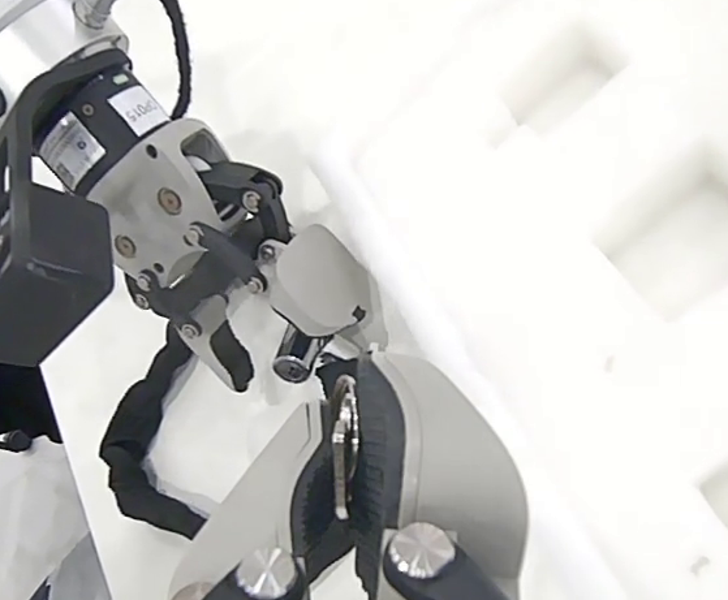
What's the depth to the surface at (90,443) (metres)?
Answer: 0.429 m
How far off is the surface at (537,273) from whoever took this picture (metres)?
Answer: 0.250 m
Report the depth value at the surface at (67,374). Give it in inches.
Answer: 18.7 in
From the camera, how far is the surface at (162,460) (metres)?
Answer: 0.384 m
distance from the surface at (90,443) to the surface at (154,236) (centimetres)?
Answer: 21.2 cm
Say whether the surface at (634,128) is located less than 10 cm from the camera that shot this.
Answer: no
